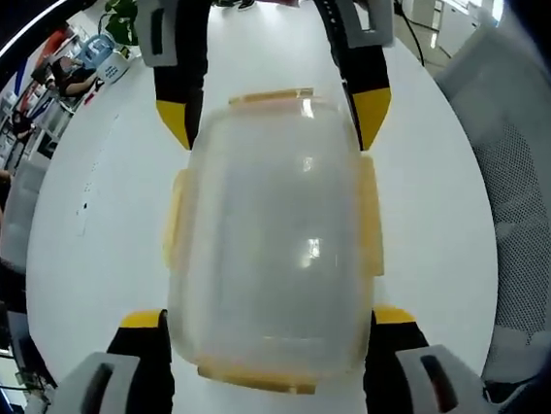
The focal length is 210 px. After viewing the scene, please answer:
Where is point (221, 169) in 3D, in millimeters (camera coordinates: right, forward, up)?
(-42, 154, 29)

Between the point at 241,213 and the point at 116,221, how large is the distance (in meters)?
0.202

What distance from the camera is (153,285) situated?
0.176 metres

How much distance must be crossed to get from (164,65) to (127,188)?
0.215m

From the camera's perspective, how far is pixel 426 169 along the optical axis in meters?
0.166

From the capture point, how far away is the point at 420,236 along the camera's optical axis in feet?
0.486

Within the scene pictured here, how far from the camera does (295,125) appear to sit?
0.503 feet

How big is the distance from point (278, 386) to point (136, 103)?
0.484 m

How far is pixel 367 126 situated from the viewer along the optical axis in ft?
0.328

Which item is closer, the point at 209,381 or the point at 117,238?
the point at 209,381

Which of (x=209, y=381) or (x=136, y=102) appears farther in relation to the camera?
(x=136, y=102)

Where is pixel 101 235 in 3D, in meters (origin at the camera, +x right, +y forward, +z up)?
(-0.249, 0.214, -0.038)

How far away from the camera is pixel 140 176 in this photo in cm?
22.9

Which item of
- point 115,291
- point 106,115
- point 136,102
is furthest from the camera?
point 106,115

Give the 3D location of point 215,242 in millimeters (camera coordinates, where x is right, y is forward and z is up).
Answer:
(-41, 136, -24)

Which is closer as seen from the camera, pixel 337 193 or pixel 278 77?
pixel 337 193

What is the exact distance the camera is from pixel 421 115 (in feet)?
0.616

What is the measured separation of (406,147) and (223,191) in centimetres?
18.7

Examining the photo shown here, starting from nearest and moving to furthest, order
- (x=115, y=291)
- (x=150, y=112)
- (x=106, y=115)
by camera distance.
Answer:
(x=115, y=291), (x=150, y=112), (x=106, y=115)

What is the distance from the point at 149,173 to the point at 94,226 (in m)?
0.137

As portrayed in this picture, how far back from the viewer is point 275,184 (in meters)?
0.144

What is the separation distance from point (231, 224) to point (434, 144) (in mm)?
229

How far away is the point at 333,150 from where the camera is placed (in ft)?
0.469
